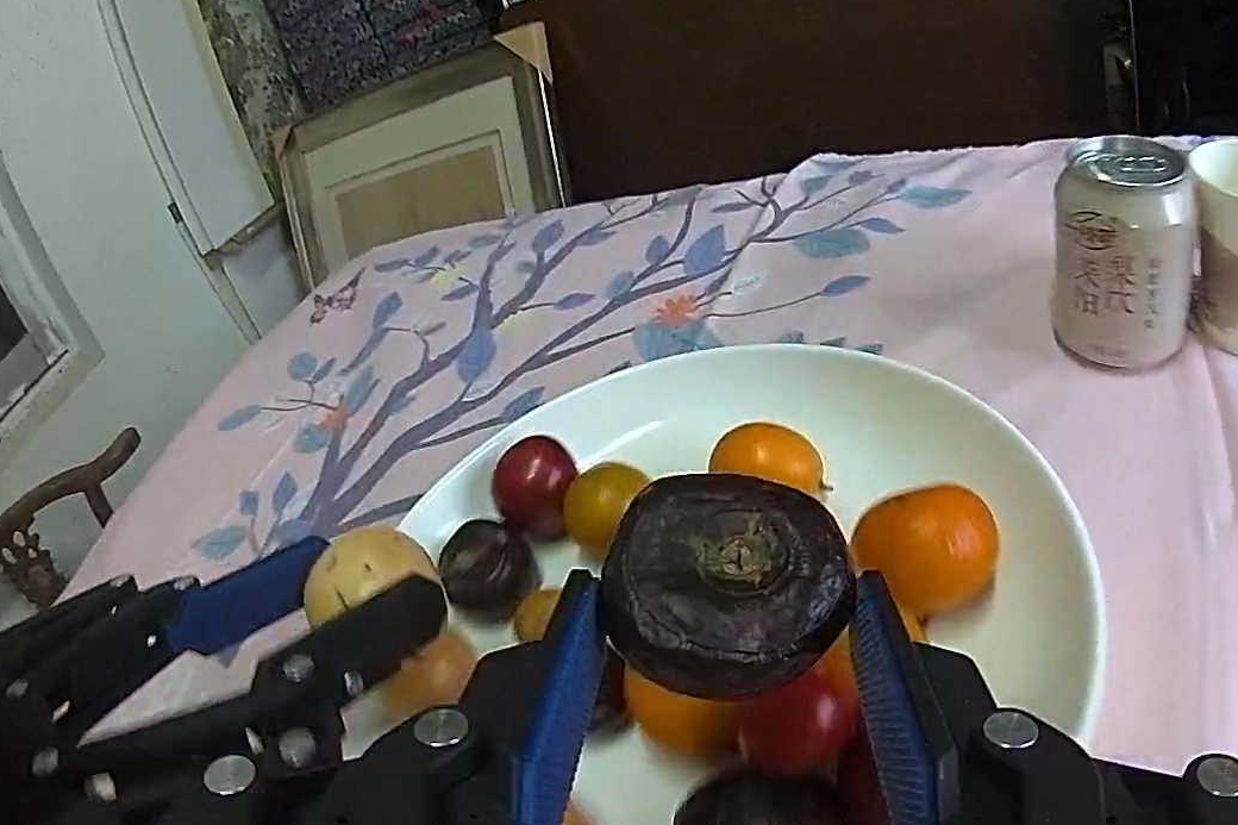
Any idea how wide the dark wrinkled fruit is? Use millimeters. Number only.
41
Need depth of the dark wrinkled fruit from the camera. Use millimeters. Number only.
114
